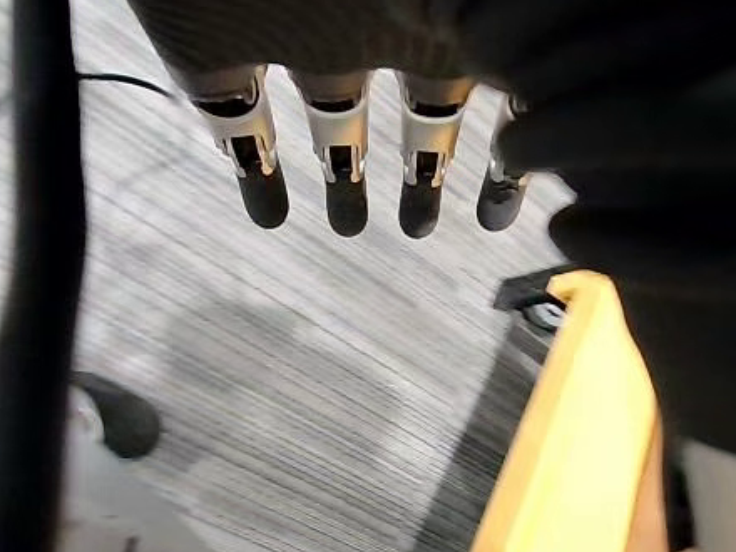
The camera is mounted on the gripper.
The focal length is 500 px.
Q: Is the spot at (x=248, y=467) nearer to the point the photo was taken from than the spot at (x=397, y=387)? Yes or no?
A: Yes
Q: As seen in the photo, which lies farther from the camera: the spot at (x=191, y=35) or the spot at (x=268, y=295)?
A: The spot at (x=268, y=295)
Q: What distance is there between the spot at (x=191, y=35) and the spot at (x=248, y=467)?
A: Roughly 56.9 cm
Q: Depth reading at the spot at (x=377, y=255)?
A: Roughly 69.8 cm
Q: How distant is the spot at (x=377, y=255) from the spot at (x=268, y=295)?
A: Roughly 16.3 cm
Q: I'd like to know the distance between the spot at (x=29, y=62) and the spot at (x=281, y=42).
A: Roughly 6.3 cm
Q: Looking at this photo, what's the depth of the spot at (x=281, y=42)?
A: Roughly 8.8 cm
